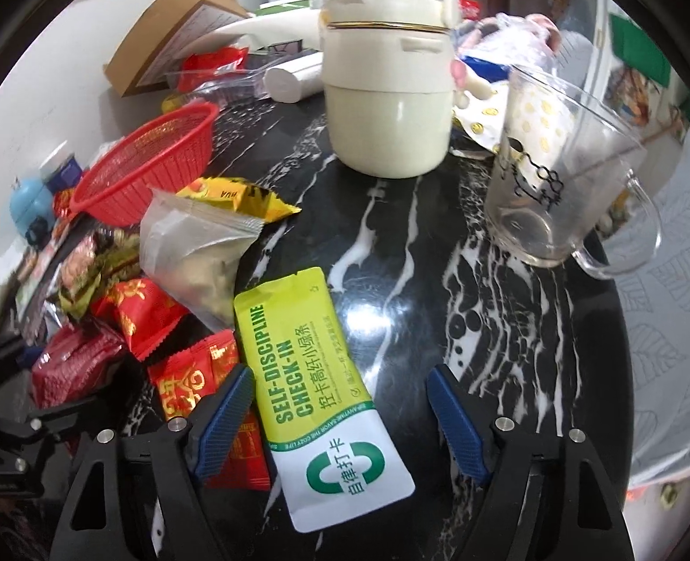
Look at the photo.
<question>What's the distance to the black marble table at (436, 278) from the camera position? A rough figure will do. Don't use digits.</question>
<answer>One hundred fifty millimetres</answer>
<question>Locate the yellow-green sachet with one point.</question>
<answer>(320, 390)</answer>
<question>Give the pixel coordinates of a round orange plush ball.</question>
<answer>Round orange plush ball not visible</answer>
